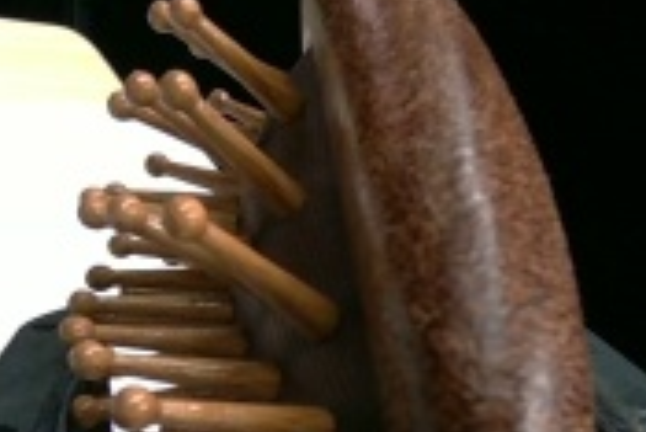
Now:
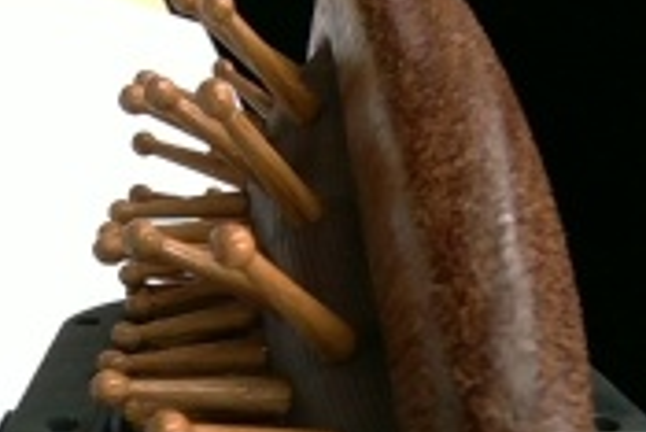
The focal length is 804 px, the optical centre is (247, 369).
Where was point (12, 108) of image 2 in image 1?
out of view
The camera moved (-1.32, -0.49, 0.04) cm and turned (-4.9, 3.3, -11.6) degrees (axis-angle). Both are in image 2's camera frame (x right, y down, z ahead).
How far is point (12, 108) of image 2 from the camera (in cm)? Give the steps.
Same point in image 1: out of view, so can't triangulate
Depth ≈ 38.0 cm
